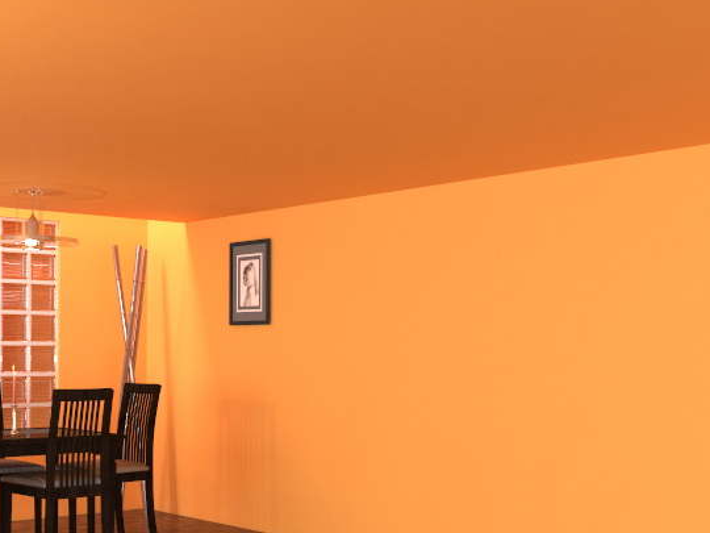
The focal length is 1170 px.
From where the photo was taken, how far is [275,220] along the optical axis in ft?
20.3

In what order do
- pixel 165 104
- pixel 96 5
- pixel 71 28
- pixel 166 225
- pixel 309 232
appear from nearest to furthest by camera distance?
1. pixel 96 5
2. pixel 71 28
3. pixel 165 104
4. pixel 309 232
5. pixel 166 225

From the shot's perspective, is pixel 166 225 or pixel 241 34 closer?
pixel 241 34

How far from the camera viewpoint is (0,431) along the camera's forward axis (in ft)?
18.2

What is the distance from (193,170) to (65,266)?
7.24ft

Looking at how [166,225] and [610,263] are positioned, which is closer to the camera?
[610,263]

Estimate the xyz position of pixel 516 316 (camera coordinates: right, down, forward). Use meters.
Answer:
(0.67, 0.21, 4.89)

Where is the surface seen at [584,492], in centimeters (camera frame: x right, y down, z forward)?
(90, 89, 457)

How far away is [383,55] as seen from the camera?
300 cm

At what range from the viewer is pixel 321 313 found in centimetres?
586

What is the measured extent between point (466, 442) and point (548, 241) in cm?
96

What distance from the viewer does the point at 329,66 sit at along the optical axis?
3.11 meters

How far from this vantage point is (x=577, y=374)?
4631mm

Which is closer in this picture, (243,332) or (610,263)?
(610,263)

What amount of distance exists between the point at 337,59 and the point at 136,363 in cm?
436

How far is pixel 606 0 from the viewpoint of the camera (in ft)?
8.34

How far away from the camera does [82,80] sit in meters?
3.26

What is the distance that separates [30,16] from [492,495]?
305cm

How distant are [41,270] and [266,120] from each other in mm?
3293

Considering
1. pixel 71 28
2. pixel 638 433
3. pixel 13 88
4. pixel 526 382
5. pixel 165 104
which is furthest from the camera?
pixel 526 382

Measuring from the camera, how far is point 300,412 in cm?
595

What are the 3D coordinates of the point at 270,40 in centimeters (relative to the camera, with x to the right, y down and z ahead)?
(-20, -54, 285)

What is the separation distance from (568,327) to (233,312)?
7.55ft
